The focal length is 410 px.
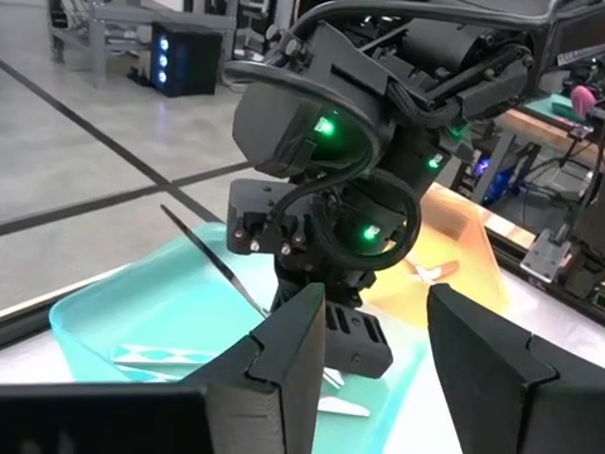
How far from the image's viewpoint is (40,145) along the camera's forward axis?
229.4cm

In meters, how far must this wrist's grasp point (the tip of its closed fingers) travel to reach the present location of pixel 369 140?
0.10

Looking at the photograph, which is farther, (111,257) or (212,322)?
(111,257)

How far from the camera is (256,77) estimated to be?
0.577 ft

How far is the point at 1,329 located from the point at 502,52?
1.354ft

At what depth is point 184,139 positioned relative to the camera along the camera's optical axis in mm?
2729

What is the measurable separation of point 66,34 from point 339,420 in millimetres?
3728

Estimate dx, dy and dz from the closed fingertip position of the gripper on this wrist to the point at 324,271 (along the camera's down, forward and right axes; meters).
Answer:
(0.008, 0.154, -0.006)

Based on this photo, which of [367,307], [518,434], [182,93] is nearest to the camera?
[518,434]

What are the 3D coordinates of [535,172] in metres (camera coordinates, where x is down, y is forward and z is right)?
(-0.379, 2.673, 1.602)

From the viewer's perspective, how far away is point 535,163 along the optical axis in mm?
2654

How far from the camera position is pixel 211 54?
3295mm

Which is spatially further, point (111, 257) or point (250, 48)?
point (250, 48)

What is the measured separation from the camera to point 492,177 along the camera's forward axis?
190.1 cm

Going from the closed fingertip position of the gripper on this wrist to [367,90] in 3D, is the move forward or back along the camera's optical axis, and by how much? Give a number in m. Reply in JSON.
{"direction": "forward", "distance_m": 0.082}

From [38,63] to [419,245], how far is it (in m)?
3.59

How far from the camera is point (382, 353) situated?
0.23 meters

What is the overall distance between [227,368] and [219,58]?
3702 mm

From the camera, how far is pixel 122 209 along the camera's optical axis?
1.98m

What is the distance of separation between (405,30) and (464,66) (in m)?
0.04

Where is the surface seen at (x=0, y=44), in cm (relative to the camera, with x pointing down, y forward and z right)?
(-139.9, 335.1, -230.5)

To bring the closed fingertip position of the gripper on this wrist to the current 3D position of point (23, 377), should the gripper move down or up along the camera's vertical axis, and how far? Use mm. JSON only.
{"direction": "down", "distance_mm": 95}

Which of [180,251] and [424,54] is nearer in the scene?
[424,54]

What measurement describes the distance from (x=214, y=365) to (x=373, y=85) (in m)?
0.16

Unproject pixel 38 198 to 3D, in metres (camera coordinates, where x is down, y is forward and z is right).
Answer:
(-0.126, 1.923, -1.171)

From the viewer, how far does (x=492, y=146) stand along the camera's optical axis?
2310 mm

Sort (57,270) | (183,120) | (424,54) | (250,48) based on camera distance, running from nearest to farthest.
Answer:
(424,54), (57,270), (183,120), (250,48)
